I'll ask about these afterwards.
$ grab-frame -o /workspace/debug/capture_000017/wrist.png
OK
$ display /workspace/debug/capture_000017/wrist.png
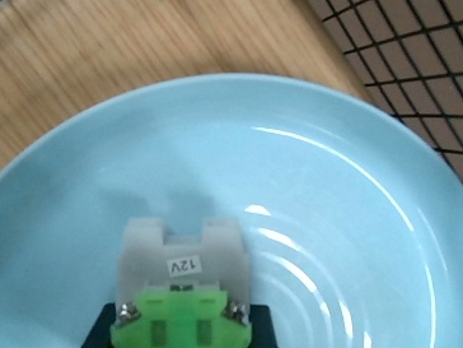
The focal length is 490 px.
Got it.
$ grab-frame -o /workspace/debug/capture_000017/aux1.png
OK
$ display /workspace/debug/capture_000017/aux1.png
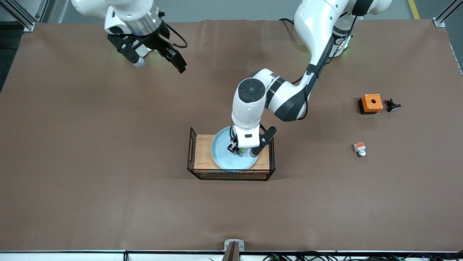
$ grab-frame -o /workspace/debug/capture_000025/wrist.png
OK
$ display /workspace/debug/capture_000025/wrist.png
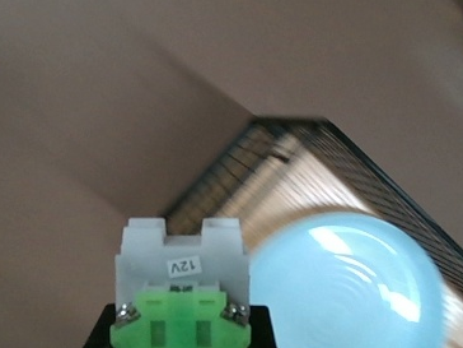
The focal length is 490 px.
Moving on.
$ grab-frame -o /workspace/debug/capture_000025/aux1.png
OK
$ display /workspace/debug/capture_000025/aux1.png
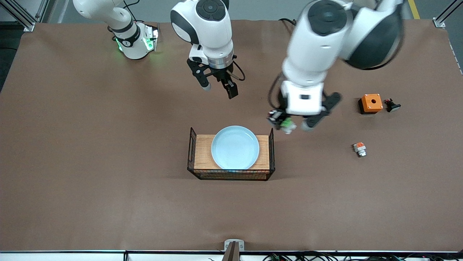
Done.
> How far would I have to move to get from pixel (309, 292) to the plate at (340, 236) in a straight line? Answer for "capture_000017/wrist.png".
2.0 centimetres.
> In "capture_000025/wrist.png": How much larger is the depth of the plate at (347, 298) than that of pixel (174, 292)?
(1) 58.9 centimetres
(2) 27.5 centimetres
2
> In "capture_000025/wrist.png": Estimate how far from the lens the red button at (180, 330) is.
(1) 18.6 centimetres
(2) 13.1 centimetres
2
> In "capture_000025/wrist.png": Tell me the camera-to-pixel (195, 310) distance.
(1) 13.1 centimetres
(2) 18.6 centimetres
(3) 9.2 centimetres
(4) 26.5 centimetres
1
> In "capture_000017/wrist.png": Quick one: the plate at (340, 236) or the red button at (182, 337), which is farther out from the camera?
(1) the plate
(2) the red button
1
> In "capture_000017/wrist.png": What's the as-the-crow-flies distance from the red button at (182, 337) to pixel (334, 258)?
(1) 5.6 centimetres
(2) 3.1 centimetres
1
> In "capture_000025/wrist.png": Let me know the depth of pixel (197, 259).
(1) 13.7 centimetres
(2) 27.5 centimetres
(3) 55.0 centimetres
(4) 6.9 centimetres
1
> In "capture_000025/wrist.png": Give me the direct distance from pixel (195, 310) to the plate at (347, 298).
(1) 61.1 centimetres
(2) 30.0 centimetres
2
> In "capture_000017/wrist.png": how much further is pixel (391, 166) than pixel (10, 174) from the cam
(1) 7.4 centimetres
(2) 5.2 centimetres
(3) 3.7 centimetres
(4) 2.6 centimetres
4
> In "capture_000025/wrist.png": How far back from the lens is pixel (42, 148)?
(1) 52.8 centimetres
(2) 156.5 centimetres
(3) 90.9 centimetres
1
